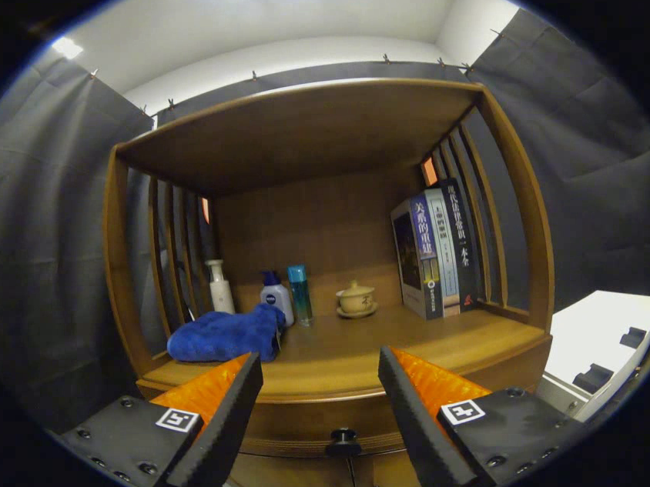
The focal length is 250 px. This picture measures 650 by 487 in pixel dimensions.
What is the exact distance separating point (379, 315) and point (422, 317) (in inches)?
4.38

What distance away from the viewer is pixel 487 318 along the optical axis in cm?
32.5

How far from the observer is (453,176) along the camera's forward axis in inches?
16.68

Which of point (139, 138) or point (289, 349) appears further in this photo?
point (289, 349)

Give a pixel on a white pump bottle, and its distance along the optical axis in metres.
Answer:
[219, 285], 0.525 metres

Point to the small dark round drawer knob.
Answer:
[343, 441]

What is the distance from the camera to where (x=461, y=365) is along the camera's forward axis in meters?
0.216

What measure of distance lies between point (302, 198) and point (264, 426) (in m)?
0.560

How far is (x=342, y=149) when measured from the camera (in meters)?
0.462

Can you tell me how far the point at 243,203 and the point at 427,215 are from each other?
459 millimetres

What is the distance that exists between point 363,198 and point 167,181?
45.7cm

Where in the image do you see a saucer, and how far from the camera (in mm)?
[356, 315], 513 mm

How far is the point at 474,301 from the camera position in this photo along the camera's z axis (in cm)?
38.2

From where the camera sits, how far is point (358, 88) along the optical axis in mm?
264

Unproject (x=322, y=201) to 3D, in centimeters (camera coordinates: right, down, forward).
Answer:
(-0.6, -12.2, 61.4)

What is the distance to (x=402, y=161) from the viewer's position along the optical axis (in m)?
0.559

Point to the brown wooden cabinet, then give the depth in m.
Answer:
[515, 190], 0.242 m

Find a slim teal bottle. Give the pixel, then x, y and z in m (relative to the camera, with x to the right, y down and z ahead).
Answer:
[300,293], at (-0.053, 0.126, 0.534)

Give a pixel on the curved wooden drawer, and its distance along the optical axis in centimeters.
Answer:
(311, 428), 20.2 centimeters

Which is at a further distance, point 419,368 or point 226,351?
point 226,351

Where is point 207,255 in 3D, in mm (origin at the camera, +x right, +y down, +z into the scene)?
(-288, 34, 562)

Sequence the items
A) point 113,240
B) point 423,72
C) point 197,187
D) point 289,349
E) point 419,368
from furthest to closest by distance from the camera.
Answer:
point 423,72
point 197,187
point 289,349
point 113,240
point 419,368

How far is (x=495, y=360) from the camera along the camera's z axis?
199 mm
